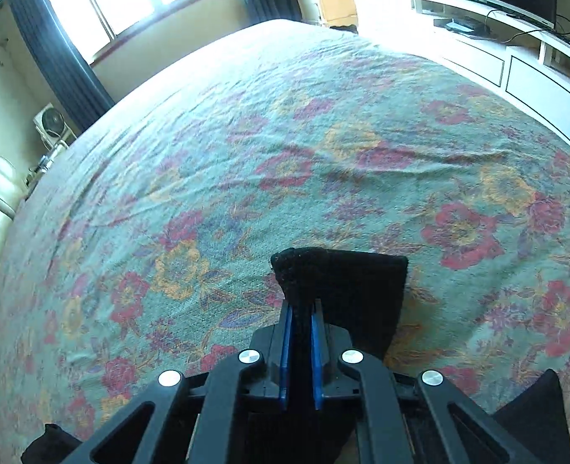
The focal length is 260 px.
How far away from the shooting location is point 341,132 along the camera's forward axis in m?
0.31

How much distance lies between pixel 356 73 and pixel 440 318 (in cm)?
43.9

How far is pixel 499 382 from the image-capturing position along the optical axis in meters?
0.12

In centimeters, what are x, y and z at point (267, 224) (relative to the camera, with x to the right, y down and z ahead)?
(-1.8, -0.7, 26.1)

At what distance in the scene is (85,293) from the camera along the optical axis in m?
0.30

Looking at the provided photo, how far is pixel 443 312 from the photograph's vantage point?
0.17 metres

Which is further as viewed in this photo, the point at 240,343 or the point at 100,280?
the point at 100,280

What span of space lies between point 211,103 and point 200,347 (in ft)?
1.60

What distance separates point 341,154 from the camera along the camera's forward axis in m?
0.29

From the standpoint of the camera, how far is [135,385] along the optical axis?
201mm

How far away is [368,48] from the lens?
0.48 metres

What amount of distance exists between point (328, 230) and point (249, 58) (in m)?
0.68

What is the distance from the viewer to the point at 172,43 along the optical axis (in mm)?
1958

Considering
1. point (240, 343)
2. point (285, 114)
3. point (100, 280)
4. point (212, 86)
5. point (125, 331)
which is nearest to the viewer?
point (240, 343)

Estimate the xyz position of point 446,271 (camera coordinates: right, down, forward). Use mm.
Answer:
(133, 31, 181)

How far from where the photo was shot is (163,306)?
0.24 m

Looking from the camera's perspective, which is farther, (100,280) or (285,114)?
(285,114)

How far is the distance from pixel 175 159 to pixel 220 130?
9.0 centimetres

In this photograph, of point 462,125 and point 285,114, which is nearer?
point 462,125

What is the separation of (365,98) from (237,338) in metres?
0.37

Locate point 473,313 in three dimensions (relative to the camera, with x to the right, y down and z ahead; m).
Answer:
(0.148, 0.062, 0.155)

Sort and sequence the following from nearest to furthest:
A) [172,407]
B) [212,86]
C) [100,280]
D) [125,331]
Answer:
1. [172,407]
2. [125,331]
3. [100,280]
4. [212,86]

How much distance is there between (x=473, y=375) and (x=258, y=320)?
0.18m
